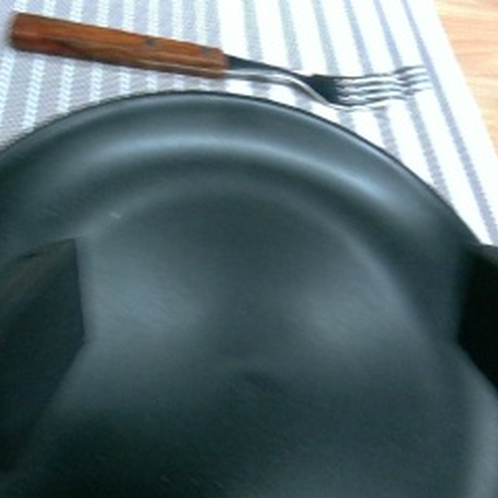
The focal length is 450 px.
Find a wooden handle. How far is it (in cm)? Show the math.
Location: (44, 36)
Edge pixels: (11, 29), (228, 67)
Apparent span = sqrt((228 - 11)^2 + (67 - 29)^2) = 220 px
Actual span: about 10.0 cm
Depth = focal length * actual span / apparent span = 450 * 10.0 / 220 = 20.5 cm
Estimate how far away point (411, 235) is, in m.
0.185
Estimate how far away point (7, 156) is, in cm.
15.0
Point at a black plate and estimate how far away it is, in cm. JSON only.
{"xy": [270, 378], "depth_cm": 15.6}
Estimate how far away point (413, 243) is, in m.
0.184
